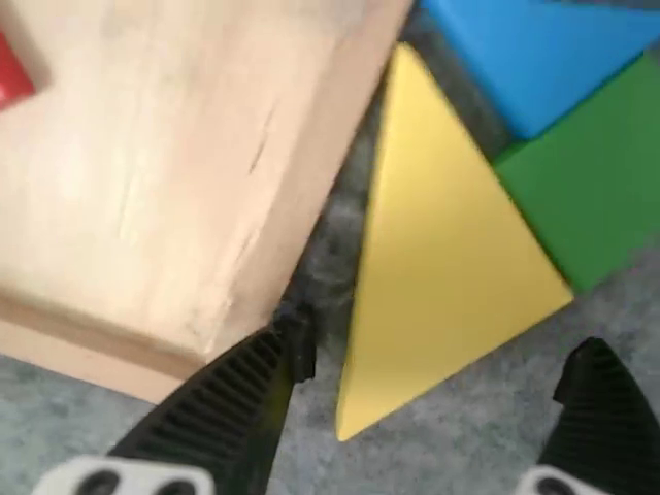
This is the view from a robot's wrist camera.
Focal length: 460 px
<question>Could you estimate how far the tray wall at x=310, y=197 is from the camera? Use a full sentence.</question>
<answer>The tray wall at x=310, y=197 sits 0.102 meters from the camera.</answer>
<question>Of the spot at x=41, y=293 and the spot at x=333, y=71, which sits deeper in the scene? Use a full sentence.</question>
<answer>Out of the spot at x=41, y=293 and the spot at x=333, y=71, the one further from the camera is the spot at x=41, y=293.</answer>
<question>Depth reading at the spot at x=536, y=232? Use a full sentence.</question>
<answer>In camera coordinates, the spot at x=536, y=232 has a depth of 0.100 meters.</answer>
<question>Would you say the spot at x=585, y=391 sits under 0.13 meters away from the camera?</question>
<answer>Yes.</answer>
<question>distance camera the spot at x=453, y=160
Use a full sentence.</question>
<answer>Along the camera's viewing axis, the spot at x=453, y=160 is 0.094 meters out.</answer>
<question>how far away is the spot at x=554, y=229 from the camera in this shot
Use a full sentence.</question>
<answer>Relative to the camera, the spot at x=554, y=229 sits at a depth of 0.099 meters.</answer>
